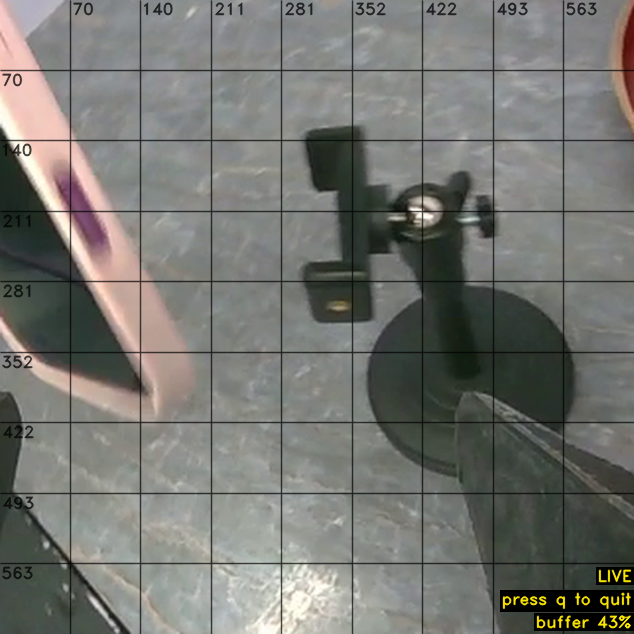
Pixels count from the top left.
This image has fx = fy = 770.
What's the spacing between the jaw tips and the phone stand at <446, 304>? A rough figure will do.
0.22 metres
